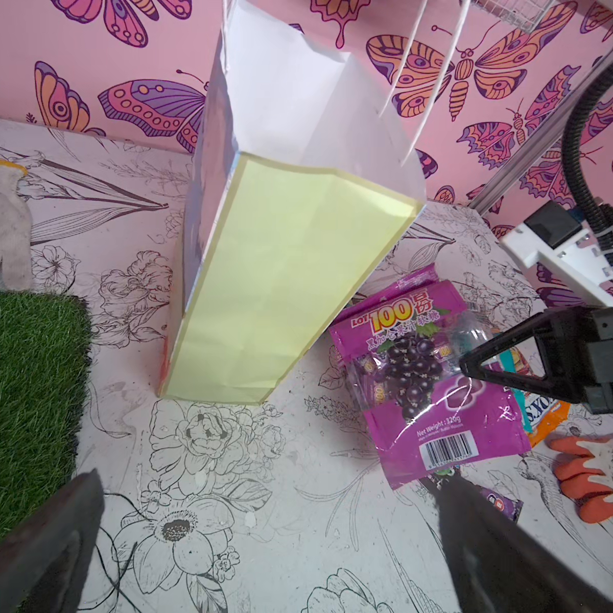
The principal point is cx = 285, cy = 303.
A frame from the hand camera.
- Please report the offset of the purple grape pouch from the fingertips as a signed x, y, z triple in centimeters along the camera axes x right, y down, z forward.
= (14.6, 3.0, 22.6)
